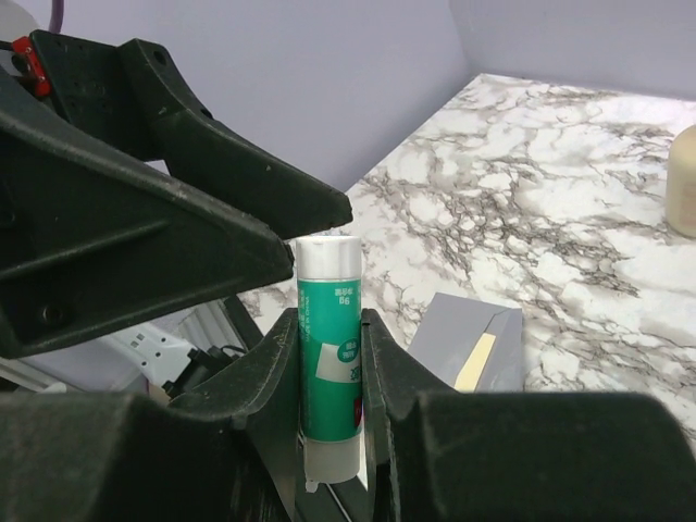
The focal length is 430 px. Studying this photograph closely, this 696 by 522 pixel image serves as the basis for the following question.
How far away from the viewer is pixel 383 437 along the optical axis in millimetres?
69

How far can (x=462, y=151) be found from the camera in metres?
0.791

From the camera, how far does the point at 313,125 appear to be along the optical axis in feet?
2.705

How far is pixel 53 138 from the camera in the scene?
0.108 metres

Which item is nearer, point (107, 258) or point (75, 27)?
point (107, 258)

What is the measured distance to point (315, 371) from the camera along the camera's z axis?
0.411ft

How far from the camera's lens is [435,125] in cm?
88.4

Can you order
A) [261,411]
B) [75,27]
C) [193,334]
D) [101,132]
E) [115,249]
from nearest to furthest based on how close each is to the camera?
1. [261,411]
2. [115,249]
3. [101,132]
4. [75,27]
5. [193,334]

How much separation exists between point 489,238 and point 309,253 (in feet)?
1.834

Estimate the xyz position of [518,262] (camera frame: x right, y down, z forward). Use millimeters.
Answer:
(230, -1, 585)

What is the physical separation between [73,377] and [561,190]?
889 mm

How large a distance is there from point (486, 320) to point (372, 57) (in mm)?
566

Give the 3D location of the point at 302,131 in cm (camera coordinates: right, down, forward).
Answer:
(-9.2, -25.4, 81.8)

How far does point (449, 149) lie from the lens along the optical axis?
2.665ft

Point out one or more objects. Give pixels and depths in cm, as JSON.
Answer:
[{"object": "letter", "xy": [475, 362], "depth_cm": 52.3}, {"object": "upright green glue stick", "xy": [328, 348], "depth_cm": 12.3}]

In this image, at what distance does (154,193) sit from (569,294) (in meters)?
0.525

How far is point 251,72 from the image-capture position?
28.47 inches

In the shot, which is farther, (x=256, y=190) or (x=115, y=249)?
(x=256, y=190)
